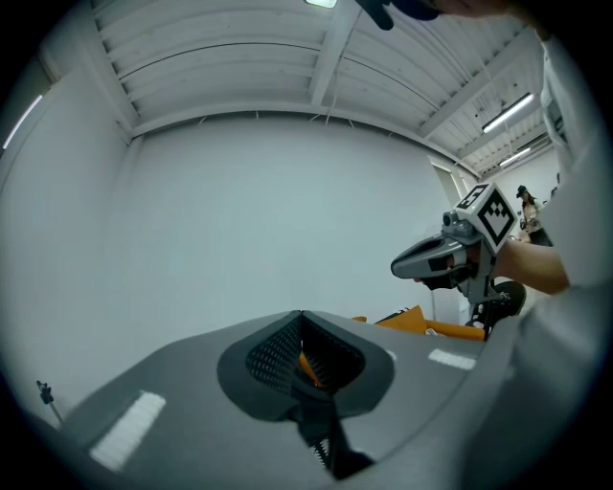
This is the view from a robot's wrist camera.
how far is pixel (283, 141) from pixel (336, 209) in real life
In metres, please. Approximately 0.831 m
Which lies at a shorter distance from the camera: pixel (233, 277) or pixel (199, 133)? Pixel (233, 277)
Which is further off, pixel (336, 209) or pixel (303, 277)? Pixel (336, 209)
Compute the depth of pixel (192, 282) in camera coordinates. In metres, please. Approximately 0.788 m
